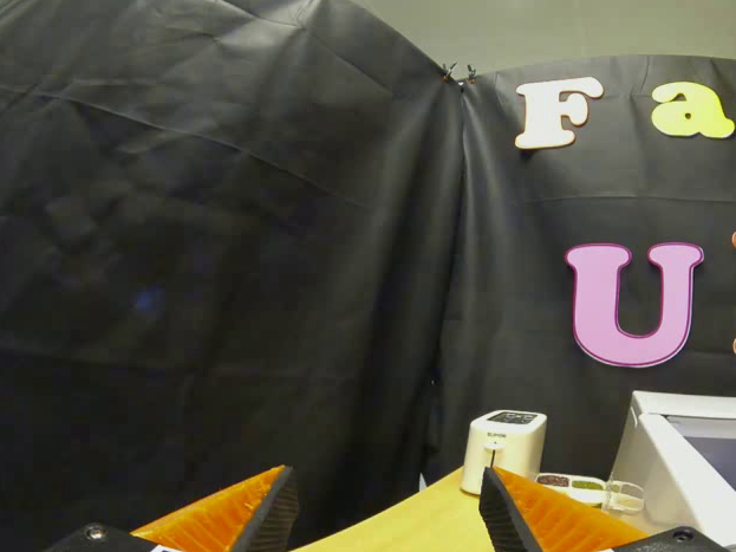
Prompt: What distance is the small white appliance at (505, 446) from the camera at?
Response: 556 mm or so.

Prompt: Estimate how far from the lens the point at (80, 199) is.
Response: The camera is 376 mm from the point at (80, 199).

Prompt: What's the camera depth reading for the point at (239, 315)?
Response: 535 mm.

Prompt: Using depth, how far is the point at (377, 207) from the point at (551, 96)?
Response: Best guess: 714 mm.

Prompt: Would you say the point at (482, 249) sits under 1900 mm away from the camera? Answer yes or no.
Response: Yes

Prompt: Depth estimate for the point at (337, 443), please.
Response: It's roughly 631 mm from the lens.

Prompt: I'd like to know which is nearer the camera: the point at (97, 213) or the point at (377, 207).
Response: The point at (97, 213), by the look of it.

Prompt: How far away from the viewer does the point at (551, 96) sit?
Response: Approximately 926 mm.

